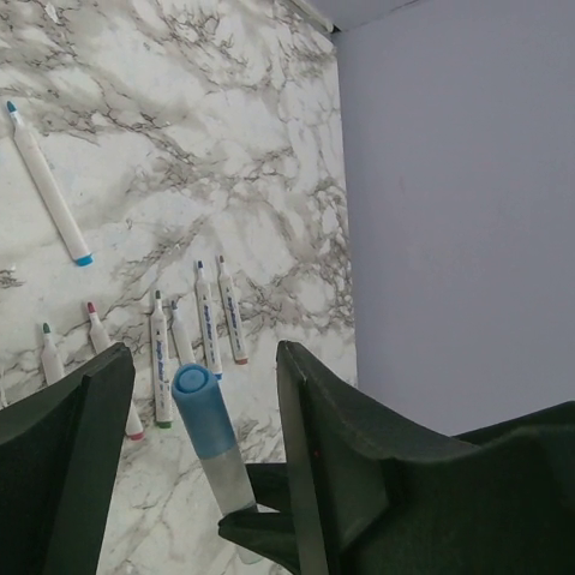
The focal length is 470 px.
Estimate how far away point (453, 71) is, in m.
0.672
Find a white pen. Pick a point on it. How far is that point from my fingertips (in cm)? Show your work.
Where the fingertips would meet: at (203, 351), depth: about 14.9 cm
White pen: at (28, 148), depth: about 29.1 cm
Ahead = object depth - fingertip depth = 29.1 - 14.9 = 14.2 cm
Right of the fingertips: about -11.6 cm
Down from the fingertips: about -10.9 cm
Distance = sqrt(ahead^2 + right^2 + down^2) = sqrt(14.2^2 + (-11.6)^2 + (-10.9)^2) = 21.3 cm
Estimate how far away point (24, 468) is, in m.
0.066
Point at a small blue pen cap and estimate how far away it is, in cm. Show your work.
Pixel: (196, 394)
Edge pixels: (182, 417), (224, 402)
Size in pixels = sqrt((224 - 182)^2 + (417 - 402)^2) = 45 px
Physical size: about 1.2 cm
Distance = focal length * physical size / size in pixels = 470 * 1.2 / 45 = 12.5 cm
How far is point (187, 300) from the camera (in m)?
0.422
